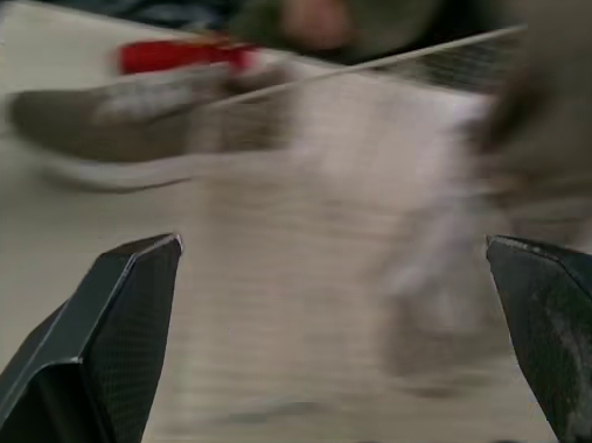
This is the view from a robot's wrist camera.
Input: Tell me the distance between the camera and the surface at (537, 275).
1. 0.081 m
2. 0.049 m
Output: 1
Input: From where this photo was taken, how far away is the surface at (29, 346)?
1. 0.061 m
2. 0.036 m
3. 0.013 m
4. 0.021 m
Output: 1
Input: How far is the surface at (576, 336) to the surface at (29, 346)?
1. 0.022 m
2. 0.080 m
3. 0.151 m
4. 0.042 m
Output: 2
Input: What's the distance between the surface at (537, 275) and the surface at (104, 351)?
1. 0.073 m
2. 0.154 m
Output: 1
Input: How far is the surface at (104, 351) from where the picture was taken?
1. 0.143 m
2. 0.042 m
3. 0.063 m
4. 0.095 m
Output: 3
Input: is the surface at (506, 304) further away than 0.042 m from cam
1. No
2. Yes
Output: 2
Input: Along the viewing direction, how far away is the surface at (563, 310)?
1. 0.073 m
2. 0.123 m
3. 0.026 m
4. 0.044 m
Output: 1
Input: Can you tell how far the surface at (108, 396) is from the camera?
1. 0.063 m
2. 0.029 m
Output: 1
